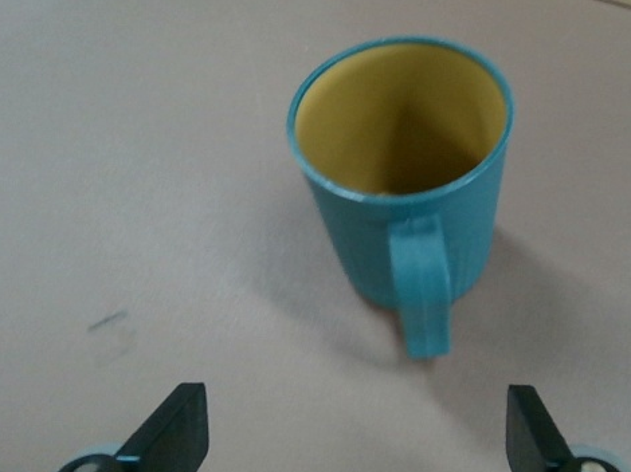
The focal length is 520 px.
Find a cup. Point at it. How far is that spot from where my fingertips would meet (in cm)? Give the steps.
Where the fingertips would meet: at (356, 415), depth ≈ 16.4 cm
Cup: at (399, 125), depth ≈ 24.7 cm
Forward = object depth - fingertip depth = 24.7 - 16.4 = 8.3 cm
Right of the fingertips ≈ 1.5 cm
Down from the fingertips ≈ -10.7 cm
Distance = √(forward² + right² + down²) = √(8.3² + 1.5² + (-10.7)²) = 13.6 cm
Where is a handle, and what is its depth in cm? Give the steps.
Pixel: (416, 243)
Opposite edges: (396, 292), (450, 283)
Apparent size = √((450 - 396)² + (292 - 283)²) = 55 px
Physical size ≈ 1.8 cm
Distance = focal length · physical size / apparent size = 520 · 1.8 / 55 = 17.0 cm
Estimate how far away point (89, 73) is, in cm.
38.1
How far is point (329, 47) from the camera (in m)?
0.370
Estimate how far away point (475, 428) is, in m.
0.217
